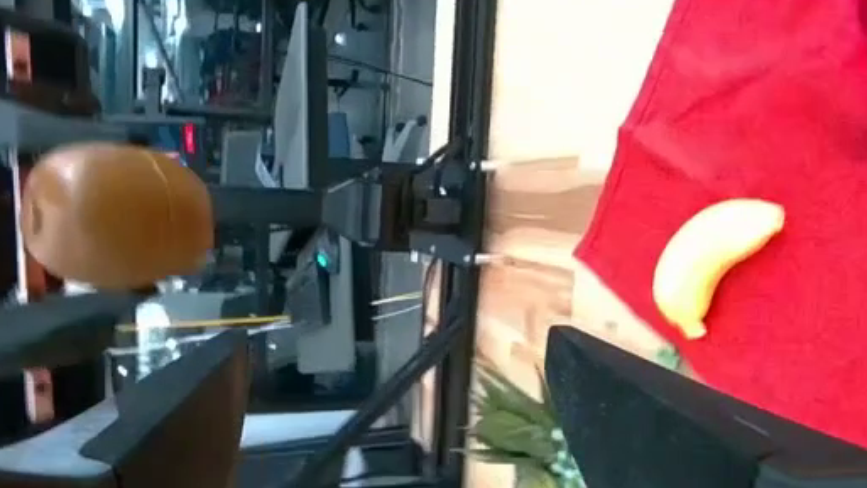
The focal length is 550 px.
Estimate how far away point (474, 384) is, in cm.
66.0
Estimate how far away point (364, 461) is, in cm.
73.1
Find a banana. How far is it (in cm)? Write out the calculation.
Position in the image: (734, 227)
Endpoints: (666, 316), (750, 200)
Apparent size = √((750 − 666)² + (316 − 200)²) = 143 px
Real size ≈ 8.4 cm
Depth = focal length × real size ÷ apparent size = 550 × 8.4 ÷ 143 = 32.3 cm
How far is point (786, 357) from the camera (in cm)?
28.7
